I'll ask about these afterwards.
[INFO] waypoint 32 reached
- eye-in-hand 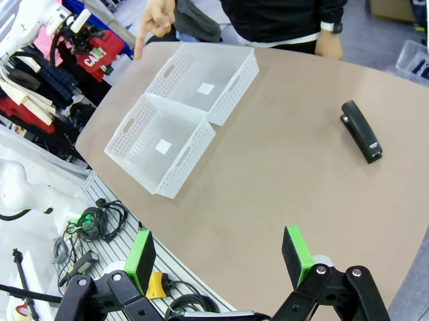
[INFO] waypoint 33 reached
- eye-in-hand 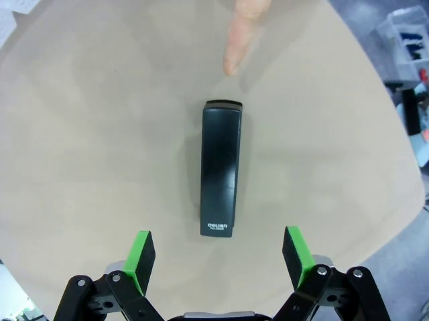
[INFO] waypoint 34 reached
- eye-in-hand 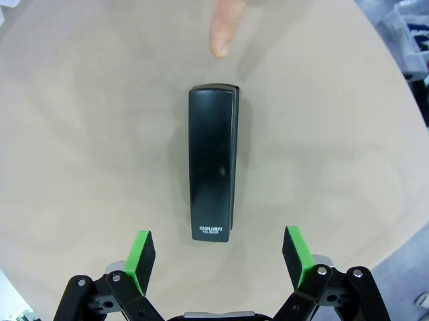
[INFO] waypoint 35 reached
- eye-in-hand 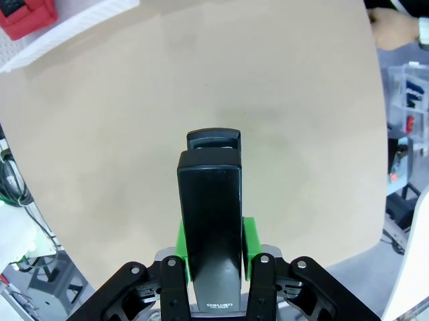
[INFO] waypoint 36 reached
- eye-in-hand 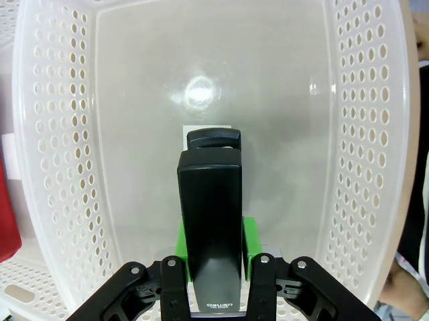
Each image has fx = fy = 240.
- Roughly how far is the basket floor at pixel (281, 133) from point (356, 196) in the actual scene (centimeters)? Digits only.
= 6.9
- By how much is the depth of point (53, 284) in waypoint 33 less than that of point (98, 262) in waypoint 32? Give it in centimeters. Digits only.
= 52.8
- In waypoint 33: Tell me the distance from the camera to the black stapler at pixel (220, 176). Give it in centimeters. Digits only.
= 18.3
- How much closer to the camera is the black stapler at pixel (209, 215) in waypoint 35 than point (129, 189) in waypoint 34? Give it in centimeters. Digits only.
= 10.8
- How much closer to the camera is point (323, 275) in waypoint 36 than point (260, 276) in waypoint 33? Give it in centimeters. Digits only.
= 16.0
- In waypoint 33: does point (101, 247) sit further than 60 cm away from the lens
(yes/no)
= No.
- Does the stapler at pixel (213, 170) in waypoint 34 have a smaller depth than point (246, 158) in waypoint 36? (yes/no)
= Yes.
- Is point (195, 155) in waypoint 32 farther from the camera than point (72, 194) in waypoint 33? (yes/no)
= Yes.
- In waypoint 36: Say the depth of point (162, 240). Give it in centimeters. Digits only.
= 20.0
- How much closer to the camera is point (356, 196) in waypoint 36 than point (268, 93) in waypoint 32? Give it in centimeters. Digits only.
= 43.4
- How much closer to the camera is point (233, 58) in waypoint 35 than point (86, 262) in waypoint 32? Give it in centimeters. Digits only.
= 49.5
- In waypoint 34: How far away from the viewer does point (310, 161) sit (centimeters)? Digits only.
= 19.4
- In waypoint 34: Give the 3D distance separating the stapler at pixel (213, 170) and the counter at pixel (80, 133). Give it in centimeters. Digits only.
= 14.1
